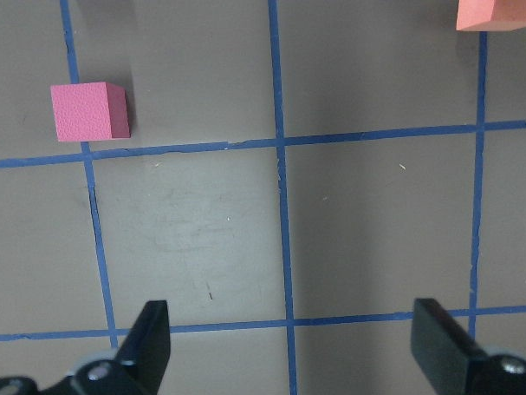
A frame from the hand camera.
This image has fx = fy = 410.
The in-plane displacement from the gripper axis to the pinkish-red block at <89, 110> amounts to 20.1 centimeters left and 8.2 centimeters up.
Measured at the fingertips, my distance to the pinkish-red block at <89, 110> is 36.4 centimeters.
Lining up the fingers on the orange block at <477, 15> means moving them 19.8 centimeters right and 17.5 centimeters up.
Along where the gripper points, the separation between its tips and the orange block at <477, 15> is 28.8 centimeters.
